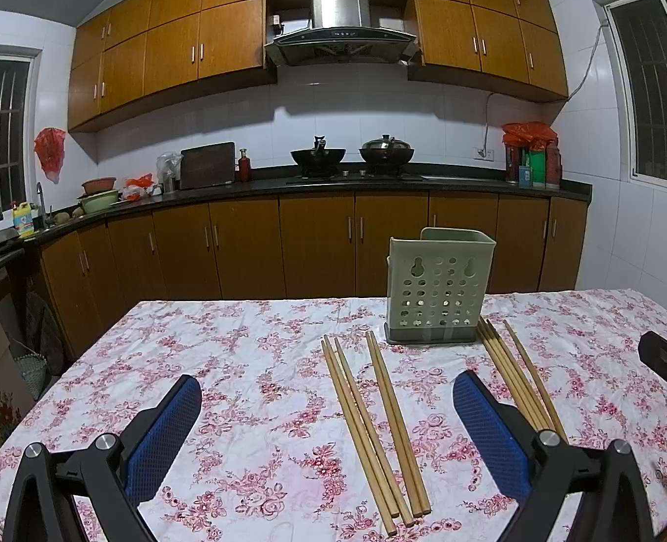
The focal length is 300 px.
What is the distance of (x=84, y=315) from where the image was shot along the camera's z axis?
125.7 centimetres

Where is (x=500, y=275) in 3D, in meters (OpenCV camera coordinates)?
(0.986, 0.016, 1.603)

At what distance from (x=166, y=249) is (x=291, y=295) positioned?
2.546 ft

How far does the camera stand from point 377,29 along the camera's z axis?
49.45 inches

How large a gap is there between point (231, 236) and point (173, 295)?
0.552m

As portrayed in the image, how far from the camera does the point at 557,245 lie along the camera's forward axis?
1.520 meters

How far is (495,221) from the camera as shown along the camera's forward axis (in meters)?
1.496

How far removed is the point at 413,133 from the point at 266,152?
1.002 metres

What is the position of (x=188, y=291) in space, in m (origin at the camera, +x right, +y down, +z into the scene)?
(-0.852, 0.115, 1.644)

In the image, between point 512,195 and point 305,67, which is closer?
point 512,195

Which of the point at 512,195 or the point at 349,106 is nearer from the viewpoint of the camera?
the point at 512,195

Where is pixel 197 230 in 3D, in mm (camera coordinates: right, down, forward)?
(-733, -227, 1521)

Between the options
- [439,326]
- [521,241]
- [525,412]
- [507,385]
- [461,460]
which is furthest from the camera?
[521,241]

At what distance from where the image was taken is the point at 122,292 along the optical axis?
164.6 cm

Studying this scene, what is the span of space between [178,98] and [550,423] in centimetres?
237.3

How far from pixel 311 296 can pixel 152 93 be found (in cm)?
166.1

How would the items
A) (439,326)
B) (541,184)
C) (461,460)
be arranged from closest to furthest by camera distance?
(461,460) → (439,326) → (541,184)

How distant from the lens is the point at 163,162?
1816 millimetres

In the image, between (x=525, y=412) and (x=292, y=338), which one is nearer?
(x=525, y=412)

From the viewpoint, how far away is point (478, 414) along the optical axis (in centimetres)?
8.8

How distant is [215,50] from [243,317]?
68.50 inches

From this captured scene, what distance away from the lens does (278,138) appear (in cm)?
189.5

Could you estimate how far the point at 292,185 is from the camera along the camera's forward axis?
4.906 ft
